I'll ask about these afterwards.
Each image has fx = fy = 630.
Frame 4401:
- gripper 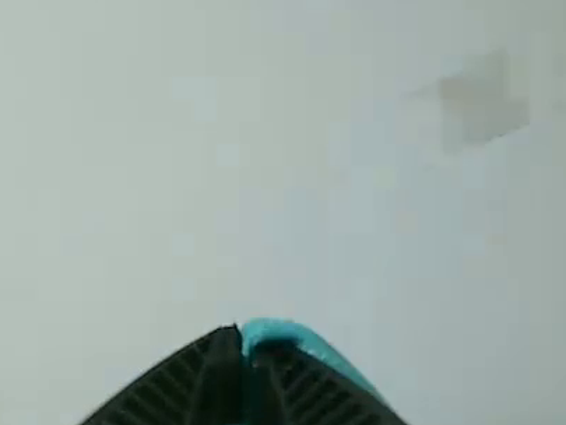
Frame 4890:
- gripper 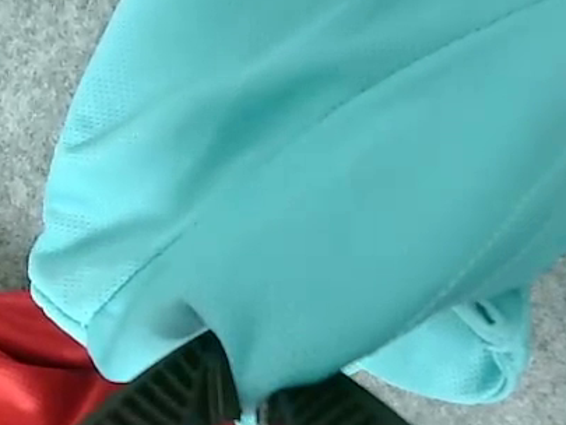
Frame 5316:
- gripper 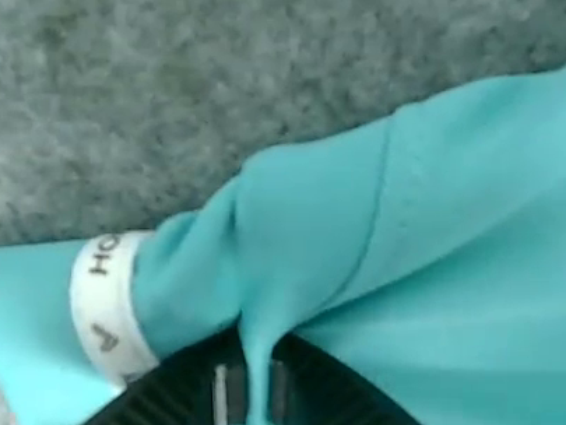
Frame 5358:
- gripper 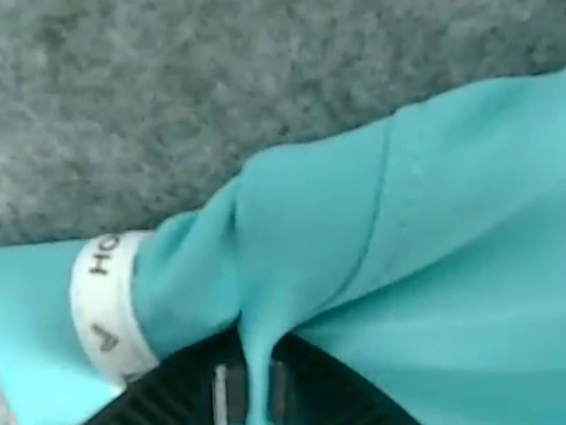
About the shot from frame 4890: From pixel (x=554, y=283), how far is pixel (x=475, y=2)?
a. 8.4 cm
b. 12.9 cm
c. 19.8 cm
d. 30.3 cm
a
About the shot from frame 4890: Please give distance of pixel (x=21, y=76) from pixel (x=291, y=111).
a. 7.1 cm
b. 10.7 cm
b
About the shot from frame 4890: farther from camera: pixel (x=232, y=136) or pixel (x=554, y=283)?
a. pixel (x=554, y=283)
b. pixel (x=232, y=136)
a
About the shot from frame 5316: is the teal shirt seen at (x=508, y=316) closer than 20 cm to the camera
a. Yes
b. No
a
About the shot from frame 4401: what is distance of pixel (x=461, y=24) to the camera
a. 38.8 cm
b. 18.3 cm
a
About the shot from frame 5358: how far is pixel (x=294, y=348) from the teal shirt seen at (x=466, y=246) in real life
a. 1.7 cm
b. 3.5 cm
b
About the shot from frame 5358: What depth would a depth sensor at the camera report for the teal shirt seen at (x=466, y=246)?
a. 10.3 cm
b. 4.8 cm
a
